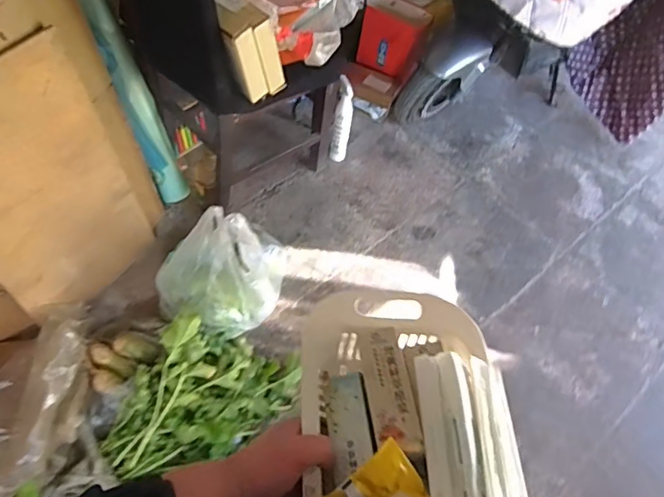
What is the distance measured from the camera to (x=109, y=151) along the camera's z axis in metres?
1.34

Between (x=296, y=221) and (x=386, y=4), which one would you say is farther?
(x=386, y=4)

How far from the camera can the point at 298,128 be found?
197.9 centimetres

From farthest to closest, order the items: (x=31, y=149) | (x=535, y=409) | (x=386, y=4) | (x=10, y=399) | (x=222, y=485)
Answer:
(x=386, y=4) > (x=535, y=409) > (x=10, y=399) > (x=31, y=149) > (x=222, y=485)

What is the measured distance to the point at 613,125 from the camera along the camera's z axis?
79.68 inches

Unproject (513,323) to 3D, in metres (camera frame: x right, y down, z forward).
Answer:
(0.542, 0.221, 1.662)

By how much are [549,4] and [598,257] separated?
829mm

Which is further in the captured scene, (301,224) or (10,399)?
(301,224)

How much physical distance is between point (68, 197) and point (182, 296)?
40.1cm

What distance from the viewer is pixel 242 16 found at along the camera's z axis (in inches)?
45.21

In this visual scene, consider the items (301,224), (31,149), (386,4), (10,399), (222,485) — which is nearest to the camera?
(222,485)

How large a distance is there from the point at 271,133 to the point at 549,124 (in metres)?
1.12

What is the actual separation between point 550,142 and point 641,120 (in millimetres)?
295

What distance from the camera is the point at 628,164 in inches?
80.98

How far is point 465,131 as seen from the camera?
6.891ft

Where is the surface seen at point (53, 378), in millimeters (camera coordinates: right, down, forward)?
(-661, 306, 1179)

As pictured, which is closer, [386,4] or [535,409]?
[535,409]

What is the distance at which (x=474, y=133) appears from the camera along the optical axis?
2096mm

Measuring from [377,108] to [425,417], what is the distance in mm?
1746

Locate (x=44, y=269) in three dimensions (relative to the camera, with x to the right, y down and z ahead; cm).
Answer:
(-76.1, 5.6, 129.5)

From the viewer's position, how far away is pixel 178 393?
1.30 m

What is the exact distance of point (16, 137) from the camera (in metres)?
1.09

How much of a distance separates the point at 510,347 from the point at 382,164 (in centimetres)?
76.1
